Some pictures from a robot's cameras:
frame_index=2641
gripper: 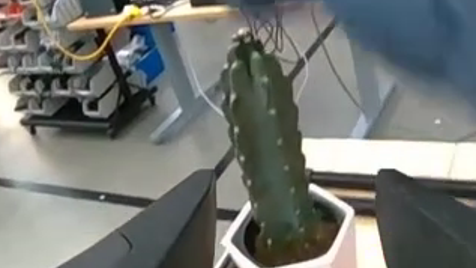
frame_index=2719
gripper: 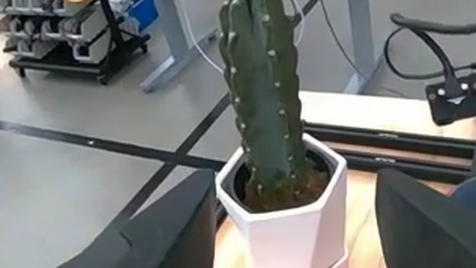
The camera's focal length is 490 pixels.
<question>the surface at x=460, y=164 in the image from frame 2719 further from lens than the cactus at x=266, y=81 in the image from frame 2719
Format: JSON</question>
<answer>{"result": true}</answer>
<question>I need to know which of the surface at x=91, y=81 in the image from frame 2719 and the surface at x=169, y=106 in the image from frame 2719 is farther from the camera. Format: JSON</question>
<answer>{"result": "surface at x=91, y=81 in the image from frame 2719"}</answer>
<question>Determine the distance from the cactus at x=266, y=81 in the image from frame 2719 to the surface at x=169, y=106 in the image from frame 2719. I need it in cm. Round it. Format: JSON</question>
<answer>{"result_cm": 240}</answer>
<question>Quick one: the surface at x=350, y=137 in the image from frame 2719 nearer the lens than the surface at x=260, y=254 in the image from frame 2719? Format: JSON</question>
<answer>{"result": false}</answer>
